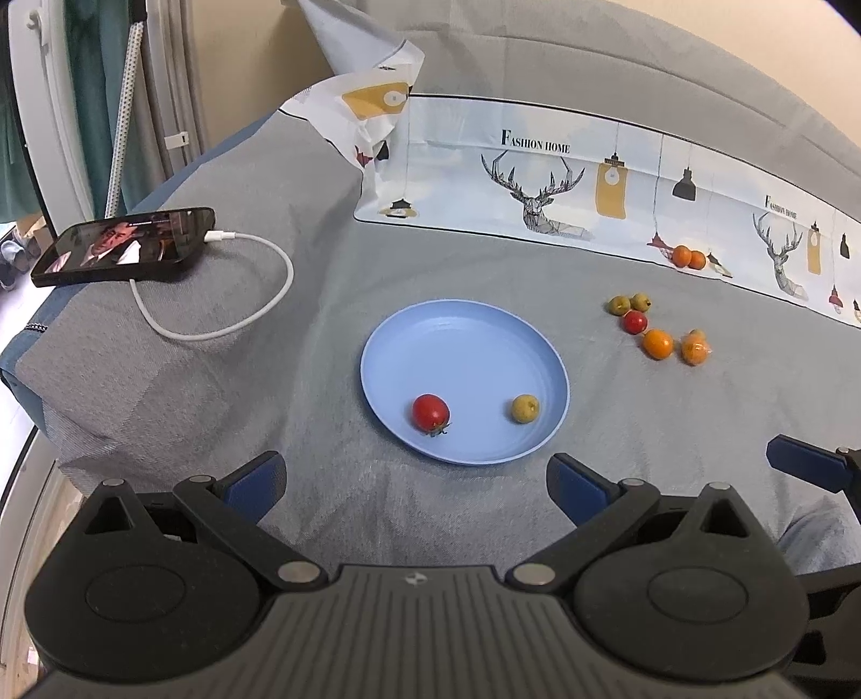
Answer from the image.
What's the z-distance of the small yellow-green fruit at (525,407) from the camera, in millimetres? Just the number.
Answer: 344
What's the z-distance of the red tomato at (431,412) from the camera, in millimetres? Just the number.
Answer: 331
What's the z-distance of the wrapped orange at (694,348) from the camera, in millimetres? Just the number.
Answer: 415
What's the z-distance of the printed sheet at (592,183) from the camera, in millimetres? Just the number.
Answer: 634
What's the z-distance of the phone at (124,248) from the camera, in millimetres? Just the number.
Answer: 223
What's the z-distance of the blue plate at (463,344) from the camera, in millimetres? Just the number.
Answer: 411
